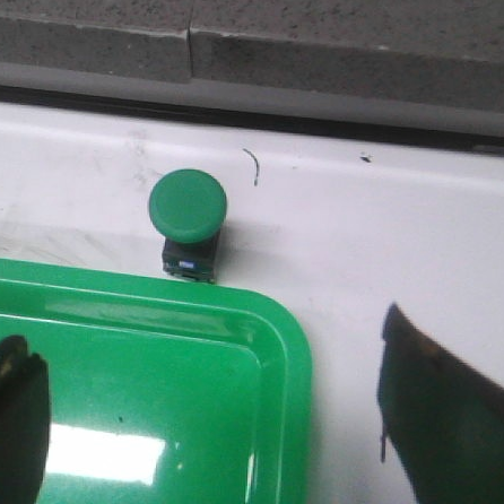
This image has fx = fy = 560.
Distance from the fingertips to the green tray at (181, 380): 19.3 cm.
